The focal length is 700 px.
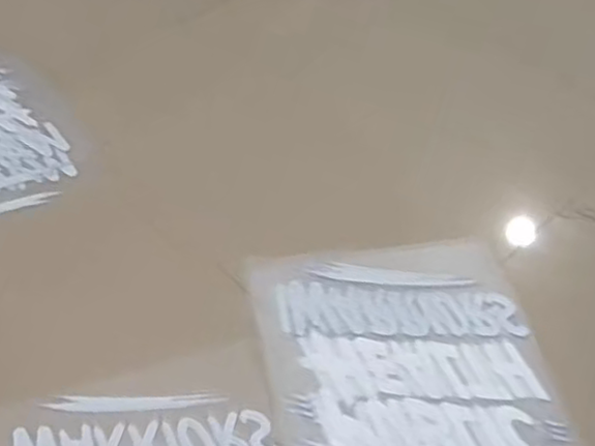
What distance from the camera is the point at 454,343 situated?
78.2 centimetres

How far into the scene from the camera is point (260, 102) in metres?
1.186

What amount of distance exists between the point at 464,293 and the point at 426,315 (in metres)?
0.055

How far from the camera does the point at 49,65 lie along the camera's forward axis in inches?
45.19

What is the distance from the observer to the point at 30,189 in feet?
2.863

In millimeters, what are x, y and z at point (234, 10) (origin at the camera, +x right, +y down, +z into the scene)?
(-112, -373, 1209)

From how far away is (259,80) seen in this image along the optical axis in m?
1.219

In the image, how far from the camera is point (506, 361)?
0.772 m

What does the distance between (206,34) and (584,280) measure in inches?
28.28

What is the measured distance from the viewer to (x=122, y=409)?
702mm

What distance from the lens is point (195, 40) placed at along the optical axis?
118.4 centimetres

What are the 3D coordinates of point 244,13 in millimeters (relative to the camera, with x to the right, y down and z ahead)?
(-95, -371, 1220)

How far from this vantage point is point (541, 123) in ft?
3.740

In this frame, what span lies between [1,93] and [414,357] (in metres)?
0.675

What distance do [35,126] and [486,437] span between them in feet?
2.251

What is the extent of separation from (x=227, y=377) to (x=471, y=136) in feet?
2.051

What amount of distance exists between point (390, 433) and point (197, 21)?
30.52 inches

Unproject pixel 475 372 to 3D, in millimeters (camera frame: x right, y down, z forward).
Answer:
(187, 158, 762)
